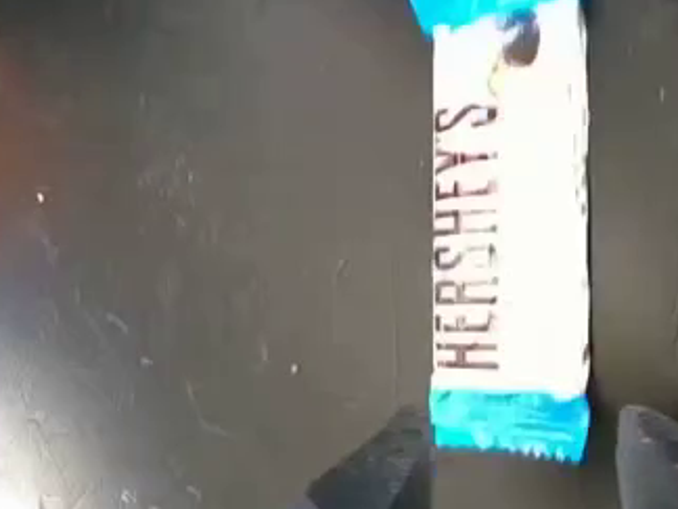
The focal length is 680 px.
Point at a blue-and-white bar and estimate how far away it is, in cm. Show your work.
Pixel: (505, 206)
Endpoints: (434, 202), (587, 200)
Apparent size = sqrt((587 - 434)^2 + (202 - 200)^2) = 153 px
Physical size ≈ 3.1 cm
Distance from the camera = focal length * physical size / apparent size = 680 * 3.1 / 153 = 13.8 cm
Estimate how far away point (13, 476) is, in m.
0.200
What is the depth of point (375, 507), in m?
0.072
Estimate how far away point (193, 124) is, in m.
0.168
